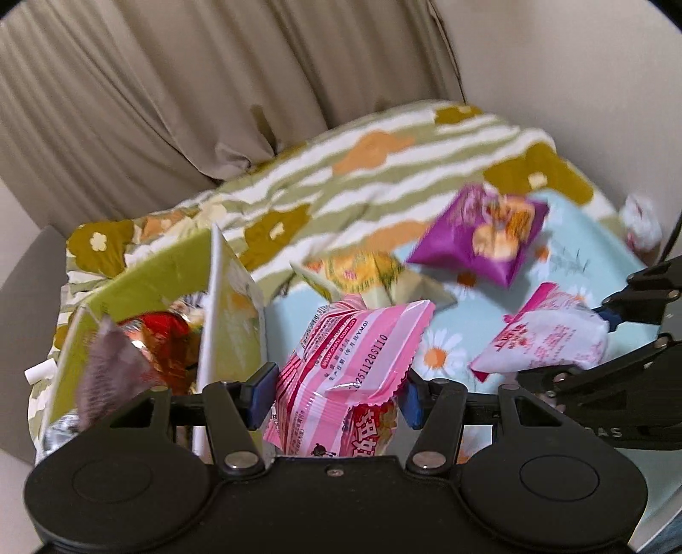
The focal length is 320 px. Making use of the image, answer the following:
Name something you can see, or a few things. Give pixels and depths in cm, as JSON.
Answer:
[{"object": "yellow-green bag", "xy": [366, 273], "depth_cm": 25.2}, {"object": "pink striped snack bag", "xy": [354, 367], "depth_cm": 11.7}, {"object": "green cardboard box", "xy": [170, 290], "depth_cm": 36.1}, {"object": "purple bag", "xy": [481, 235], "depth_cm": 25.8}]

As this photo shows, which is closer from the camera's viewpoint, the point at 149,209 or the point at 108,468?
the point at 108,468

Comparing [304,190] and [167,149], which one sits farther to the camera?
[167,149]

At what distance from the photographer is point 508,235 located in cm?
25.1

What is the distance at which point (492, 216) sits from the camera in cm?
25.6

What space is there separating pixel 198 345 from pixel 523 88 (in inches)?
46.53

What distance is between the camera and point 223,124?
109.3 cm

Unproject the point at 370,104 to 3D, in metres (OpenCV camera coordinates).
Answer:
(0.153, -0.835, 1.193)

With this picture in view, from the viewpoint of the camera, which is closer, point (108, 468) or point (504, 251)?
point (108, 468)

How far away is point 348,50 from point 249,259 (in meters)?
0.963

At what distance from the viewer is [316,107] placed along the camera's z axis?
3.857 feet

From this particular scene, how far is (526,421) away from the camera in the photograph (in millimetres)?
81

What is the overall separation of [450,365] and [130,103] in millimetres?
1411

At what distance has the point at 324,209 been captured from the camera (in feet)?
2.555

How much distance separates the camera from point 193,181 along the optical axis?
127.4 cm

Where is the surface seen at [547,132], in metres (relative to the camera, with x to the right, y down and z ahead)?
(0.712, -0.552, 0.784)

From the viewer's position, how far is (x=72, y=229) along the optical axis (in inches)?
46.22

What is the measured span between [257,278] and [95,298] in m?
0.407
